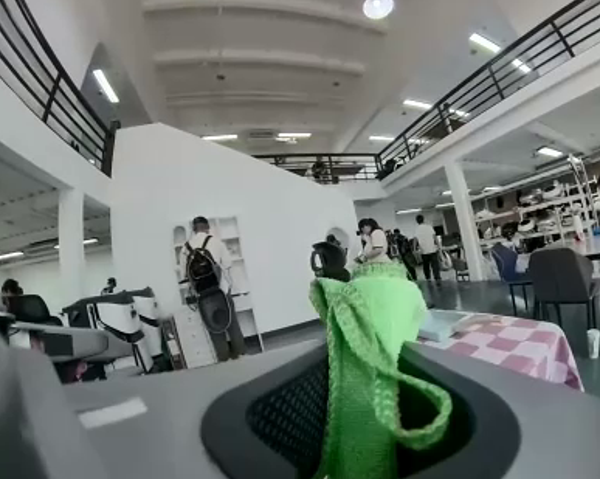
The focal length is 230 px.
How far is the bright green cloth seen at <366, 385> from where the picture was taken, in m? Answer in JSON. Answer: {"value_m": 0.08}
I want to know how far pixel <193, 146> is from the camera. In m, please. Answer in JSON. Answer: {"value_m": 3.56}
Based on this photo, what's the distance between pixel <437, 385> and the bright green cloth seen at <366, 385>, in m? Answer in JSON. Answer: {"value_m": 0.03}
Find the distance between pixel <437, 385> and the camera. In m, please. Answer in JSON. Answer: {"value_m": 0.06}
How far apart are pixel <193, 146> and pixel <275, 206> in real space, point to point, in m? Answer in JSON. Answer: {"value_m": 1.63}
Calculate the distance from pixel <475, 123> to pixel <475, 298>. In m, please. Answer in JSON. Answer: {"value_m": 2.72}
